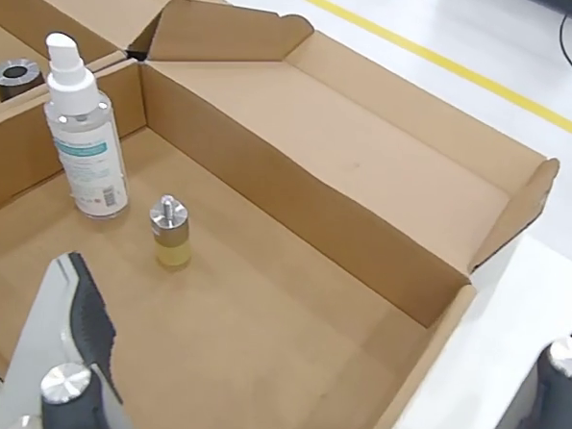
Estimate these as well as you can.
How about the white dropper bottle, does it exceed 3 centimeters across? Return a boolean. True
How far away does the white dropper bottle sit from the point where this was shot? Tell me briefly. Somewhere near 28.5 centimeters.
